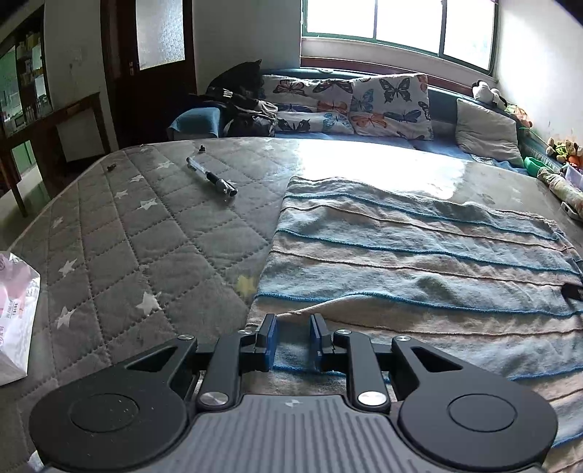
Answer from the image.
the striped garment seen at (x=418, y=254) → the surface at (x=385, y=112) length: 1.65 metres
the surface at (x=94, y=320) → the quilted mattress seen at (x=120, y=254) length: 0.07 metres
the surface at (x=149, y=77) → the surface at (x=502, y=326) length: 2.60 metres
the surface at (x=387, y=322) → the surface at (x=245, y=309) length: 0.10 metres
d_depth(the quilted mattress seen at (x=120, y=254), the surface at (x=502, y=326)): 0.05 metres
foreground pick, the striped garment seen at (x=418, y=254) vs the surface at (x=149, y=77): The striped garment seen at (x=418, y=254)
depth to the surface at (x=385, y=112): 1.50 metres
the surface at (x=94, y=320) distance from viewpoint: 0.16 metres
